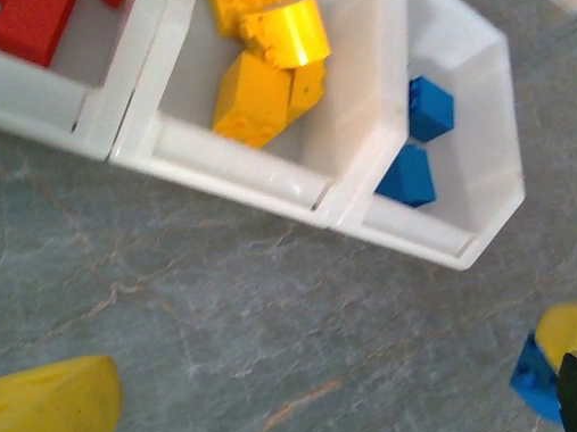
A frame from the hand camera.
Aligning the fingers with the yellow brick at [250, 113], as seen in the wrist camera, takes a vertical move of 1.5 centimetres up.
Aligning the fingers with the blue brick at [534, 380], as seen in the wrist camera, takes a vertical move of 9.2 centimetres down.
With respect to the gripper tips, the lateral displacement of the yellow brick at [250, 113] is 4.6 centimetres to the left.
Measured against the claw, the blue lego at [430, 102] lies right.
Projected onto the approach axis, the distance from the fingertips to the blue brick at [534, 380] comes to 8.7 centimetres.
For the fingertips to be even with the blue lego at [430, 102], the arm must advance 27.5 centimetres.
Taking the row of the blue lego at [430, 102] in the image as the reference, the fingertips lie below it.
